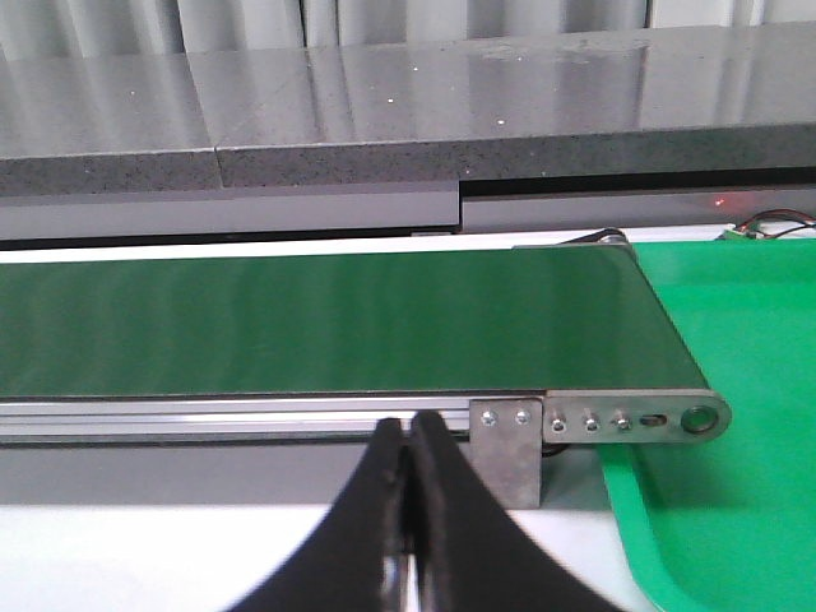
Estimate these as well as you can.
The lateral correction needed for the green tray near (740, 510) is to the right.
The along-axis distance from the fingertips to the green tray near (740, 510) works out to 15.2 cm.
